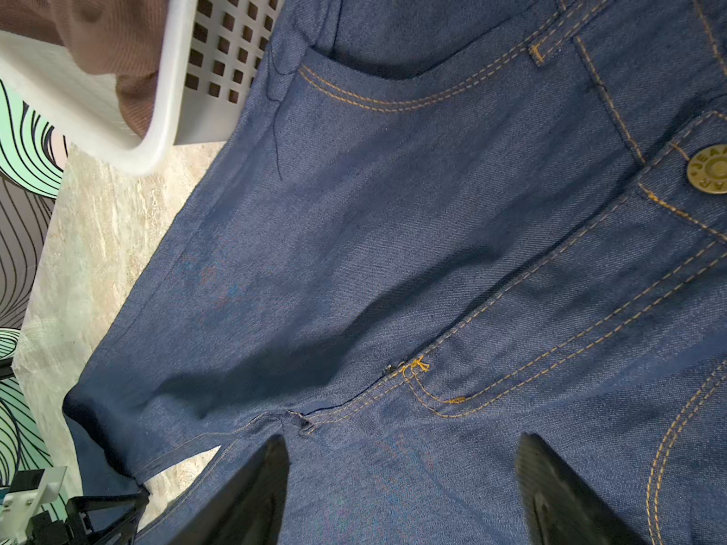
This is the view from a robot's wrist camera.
In camera directions, the trousers near (449, 265) must be moved to the white basket near (218, 33) by 12 cm to the left, 11 cm up and 4 cm back.
The side of the image the brass button must move toward to reach the white basket near (218, 33) is the left.
Compared with the trousers near (449, 265), the brass button is, in distance from the camera, closer.
The brass button is the target; the vertical direction the trousers near (449, 265) needs to travel in the image is up.
